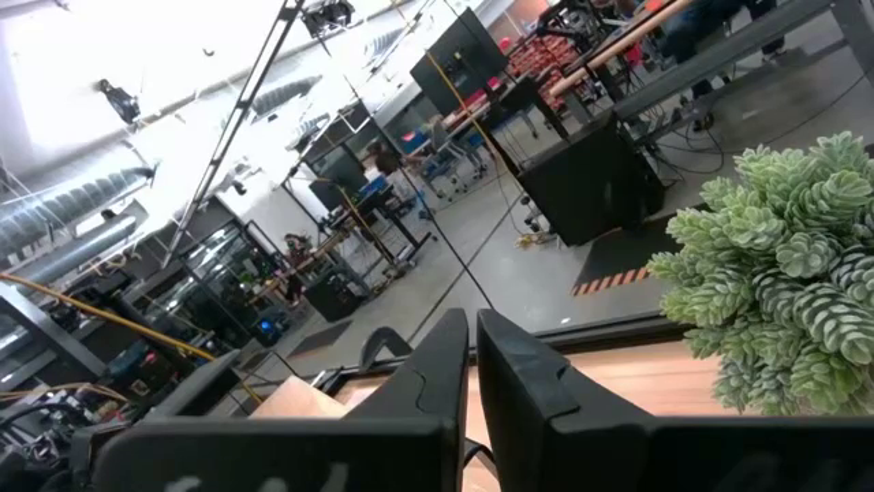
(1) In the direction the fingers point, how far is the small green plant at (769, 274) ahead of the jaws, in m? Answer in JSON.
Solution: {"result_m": 0.087}
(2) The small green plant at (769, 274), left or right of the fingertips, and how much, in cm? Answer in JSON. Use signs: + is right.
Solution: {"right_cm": 14.2}
